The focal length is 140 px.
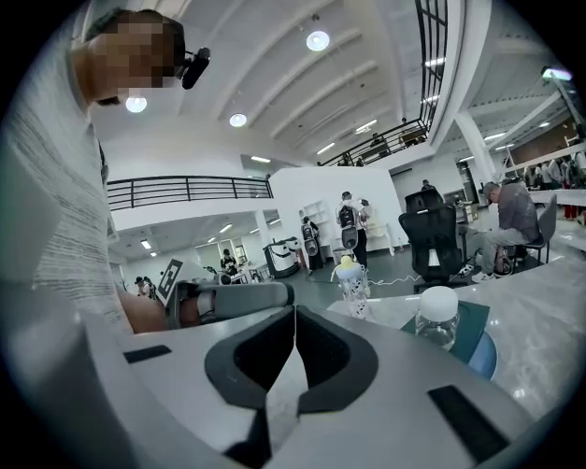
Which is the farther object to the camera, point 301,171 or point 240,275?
point 301,171

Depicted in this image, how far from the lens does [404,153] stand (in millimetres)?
3371

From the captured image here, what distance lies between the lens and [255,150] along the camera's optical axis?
5229 millimetres

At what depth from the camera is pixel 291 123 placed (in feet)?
16.897

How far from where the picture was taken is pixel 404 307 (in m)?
0.393

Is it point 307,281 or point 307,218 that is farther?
point 307,218

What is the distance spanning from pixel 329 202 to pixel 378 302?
362.5 cm

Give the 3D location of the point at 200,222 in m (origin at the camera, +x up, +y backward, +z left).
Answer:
(0.358, -3.797, 2.766)

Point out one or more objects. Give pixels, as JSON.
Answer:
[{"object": "white cap", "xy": [436, 315]}]

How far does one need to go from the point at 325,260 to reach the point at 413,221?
324.9 cm

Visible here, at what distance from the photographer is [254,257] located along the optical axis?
6.237 m

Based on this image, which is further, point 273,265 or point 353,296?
point 273,265

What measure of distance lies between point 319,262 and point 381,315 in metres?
3.352

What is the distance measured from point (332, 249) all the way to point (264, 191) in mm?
3375

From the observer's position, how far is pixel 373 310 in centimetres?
45.5

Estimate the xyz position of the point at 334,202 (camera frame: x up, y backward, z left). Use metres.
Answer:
(0.897, -3.774, -1.137)

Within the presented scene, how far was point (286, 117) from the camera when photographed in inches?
192.50

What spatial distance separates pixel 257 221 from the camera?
15.560ft
